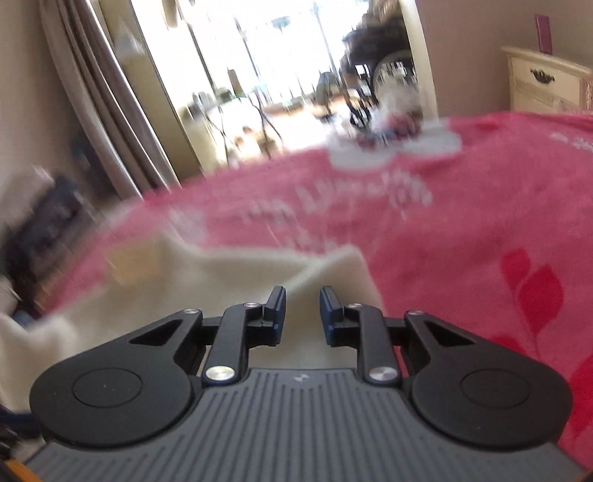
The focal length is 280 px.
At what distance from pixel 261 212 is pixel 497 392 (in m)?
0.29

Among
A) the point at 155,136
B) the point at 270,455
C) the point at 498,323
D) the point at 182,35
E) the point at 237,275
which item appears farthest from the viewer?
the point at 182,35

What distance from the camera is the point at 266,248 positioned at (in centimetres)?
25.7

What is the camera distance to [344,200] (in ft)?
0.92

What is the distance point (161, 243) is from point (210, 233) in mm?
69

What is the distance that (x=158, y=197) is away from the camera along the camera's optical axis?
0.47 metres

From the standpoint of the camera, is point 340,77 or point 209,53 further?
point 209,53

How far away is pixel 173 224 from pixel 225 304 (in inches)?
7.86

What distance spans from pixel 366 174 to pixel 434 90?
107.7 centimetres

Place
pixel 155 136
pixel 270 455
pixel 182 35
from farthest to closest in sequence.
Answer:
pixel 182 35 > pixel 155 136 > pixel 270 455

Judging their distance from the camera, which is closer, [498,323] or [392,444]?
[392,444]

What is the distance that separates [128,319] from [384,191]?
0.29m

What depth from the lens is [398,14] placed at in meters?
1.07

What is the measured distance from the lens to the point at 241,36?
2422 mm

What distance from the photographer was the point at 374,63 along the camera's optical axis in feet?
4.58

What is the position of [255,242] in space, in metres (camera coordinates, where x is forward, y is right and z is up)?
(0.269, -0.046, -0.007)

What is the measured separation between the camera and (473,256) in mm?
178

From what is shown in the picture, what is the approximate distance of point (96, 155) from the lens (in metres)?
1.17

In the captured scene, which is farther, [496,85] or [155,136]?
[155,136]

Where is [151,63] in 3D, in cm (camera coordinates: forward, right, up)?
(138.9, -100.5, 114.4)

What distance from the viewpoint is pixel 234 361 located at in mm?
63

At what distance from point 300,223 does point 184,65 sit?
224.2cm

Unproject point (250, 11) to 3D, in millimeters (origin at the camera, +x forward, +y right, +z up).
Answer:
(2238, -560, 2418)
